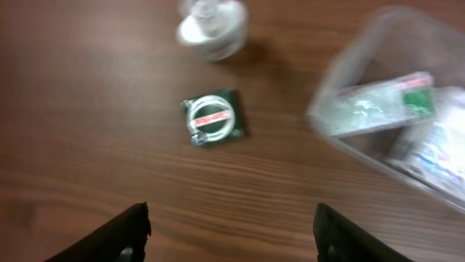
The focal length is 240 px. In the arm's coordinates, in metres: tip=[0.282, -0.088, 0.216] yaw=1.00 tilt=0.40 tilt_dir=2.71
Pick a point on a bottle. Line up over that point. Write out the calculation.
Bottle: pixel (212, 29)
Spot straight below the gripper: (242, 146)
Error right in the image ≈ -0.026 m
Error up in the image ≈ 0.116 m
Image right, in the arm's axes = (cos(yaw), sin(yaw)) = (cos(1.00), sin(1.00)) = (0.540, 0.841)
Image up, in the arm's axes = (-sin(yaw), cos(yaw)) = (-0.841, 0.540)
Move = error right × image right + error up × image up = -0.026 × (0.540, 0.841) + 0.116 × (-0.841, 0.540) = (-0.112, 0.041) m
Goal = tip + move = (0.282, -0.088) + (-0.112, 0.041) = (0.170, -0.047) m
Distance to move = √((-0.112)² + 0.041²) = 0.119 m
Lined up to begin with (within 0.02 m)? 0.119 ≥ 0.02, so no
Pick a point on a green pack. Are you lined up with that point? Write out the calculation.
Green pack: pixel (215, 126)
Spot straight below the gripper: (242, 146)
Error right in the image ≈ -0.033 m
Error up in the image ≈ 0.027 m
Image right, in the arm's axes = (cos(yaw), sin(yaw)) = (cos(1.00), sin(1.00)) = (0.540, 0.841)
Image up, in the arm's axes = (-sin(yaw), cos(yaw)) = (-0.841, 0.540)
Move = error right × image right + error up × image up = -0.033 × (0.540, 0.841) + 0.027 × (-0.841, 0.540) = (-0.041, -0.013) m
Goal = tip + move = (0.282, -0.088) + (-0.041, -0.013) = (0.241, -0.101) m
Distance to move = √((-0.041)² + (-0.013)²) = 0.043 m
Lined up (within 0.02 m)? 0.043 ≥ 0.02, so no
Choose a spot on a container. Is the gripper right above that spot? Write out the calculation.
Container: pixel (407, 44)
Spot straight below the gripper: (242, 146)
Error right in the image ≈ 0.208 m
Error up in the image ≈ 0.136 m
Image right, in the arm's axes = (cos(yaw), sin(yaw)) = (cos(1.00), sin(1.00)) = (0.540, 0.841)
Image up, in the arm's axes = (-sin(yaw), cos(yaw)) = (-0.841, 0.540)
Move = error right × image right + error up × image up = 0.208 × (0.540, 0.841) + 0.136 × (-0.841, 0.540) = (-0.002, 0.248) m
Goal = tip + move = (0.282, -0.088) + (-0.002, 0.248) = (0.280, 0.160) m
Distance to move = √((-0.002)² + 0.248²) = 0.248 m
Lined up (within 0.02 m)? 0.248 ≥ 0.02, so no
